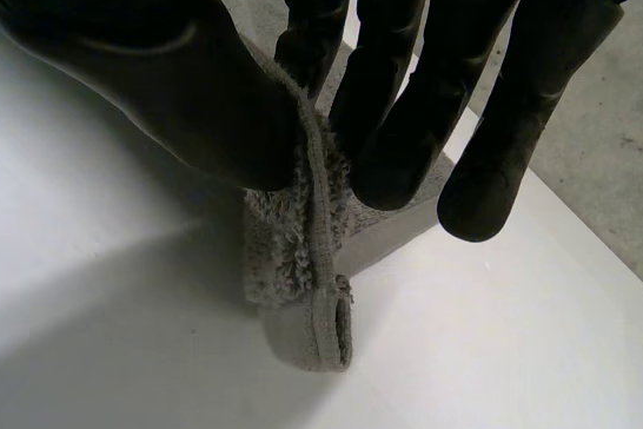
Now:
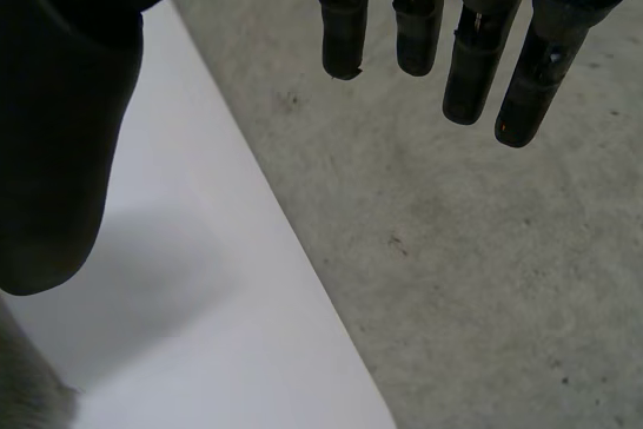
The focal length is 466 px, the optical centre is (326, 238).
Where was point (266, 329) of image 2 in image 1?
[544, 230]
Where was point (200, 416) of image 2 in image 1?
[538, 279]
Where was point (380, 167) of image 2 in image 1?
[596, 80]
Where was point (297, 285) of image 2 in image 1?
[547, 202]
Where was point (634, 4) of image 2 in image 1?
out of view
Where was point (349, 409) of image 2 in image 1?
[628, 294]
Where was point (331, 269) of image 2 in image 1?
[568, 185]
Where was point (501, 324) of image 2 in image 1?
out of view
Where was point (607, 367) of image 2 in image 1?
out of view
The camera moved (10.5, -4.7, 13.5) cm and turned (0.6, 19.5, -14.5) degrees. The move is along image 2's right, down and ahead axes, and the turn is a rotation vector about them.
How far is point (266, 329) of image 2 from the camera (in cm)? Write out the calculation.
Match in image 1: (544, 230)
Lens distortion: small
Without the rotation = (544, 230) rotated by (-0.6, -19.5, 14.5) degrees = (368, 266)
Shift in x = 368 - 266 = 102 px
Pixels from centre = 368 - 326 = 42 px
Depth = (focal length * move right - pixels from centre * move ahead) / shift = (466 * 10.5 - 42 * 13.5) / 102 = (4893 - 567) / 102 = 4326 / 102 = 42.4 cm
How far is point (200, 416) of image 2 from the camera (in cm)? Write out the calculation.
Match in image 1: (538, 279)
Lens distortion: small
Without the rotation = (538, 279) rotated by (-0.6, -19.5, 14.5) degrees = (352, 309)
Shift in x = 352 - 200 = 152 px
Pixels from centre = 352 - 326 = 26 px
Depth = (focal length * move right - pixels from centre * move ahead) / shift = (466 * 10.5 - 26 * 13.5) / 152 = (4893 - 351) / 152 = 4542 / 152 = 29.9 cm
